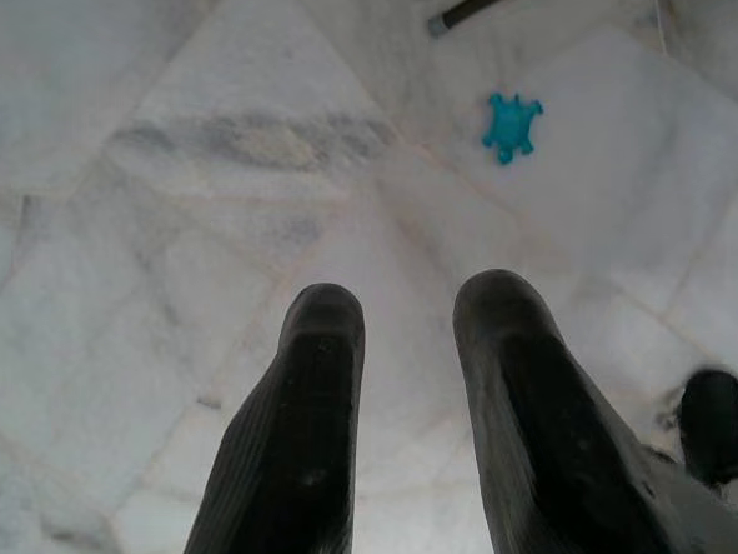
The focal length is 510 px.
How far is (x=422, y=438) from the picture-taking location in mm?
638

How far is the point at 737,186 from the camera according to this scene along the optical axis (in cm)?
63.4

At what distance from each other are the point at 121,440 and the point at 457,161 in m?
0.58

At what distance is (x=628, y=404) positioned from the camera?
2.028 feet

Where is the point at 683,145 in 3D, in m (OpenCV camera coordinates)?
(0.403, -0.168, 0.643)

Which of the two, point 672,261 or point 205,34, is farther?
point 205,34

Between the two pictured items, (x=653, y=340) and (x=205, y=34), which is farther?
(x=205, y=34)

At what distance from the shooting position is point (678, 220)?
635 mm

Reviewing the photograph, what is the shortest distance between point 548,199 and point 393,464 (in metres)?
0.39

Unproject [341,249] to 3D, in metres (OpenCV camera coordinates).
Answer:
(-0.036, -0.036, 0.666)

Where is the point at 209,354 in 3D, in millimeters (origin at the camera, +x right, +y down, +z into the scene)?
(-212, 103, 674)

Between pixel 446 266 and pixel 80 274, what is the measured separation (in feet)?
1.64

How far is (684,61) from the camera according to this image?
0.65 metres

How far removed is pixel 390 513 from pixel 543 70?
604mm

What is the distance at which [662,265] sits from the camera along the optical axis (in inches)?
24.83

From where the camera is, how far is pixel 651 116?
649 mm

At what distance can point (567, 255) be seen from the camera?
639mm

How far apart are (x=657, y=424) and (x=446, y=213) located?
36.9cm

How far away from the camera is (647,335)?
624 mm

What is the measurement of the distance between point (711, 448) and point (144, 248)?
2.430 feet
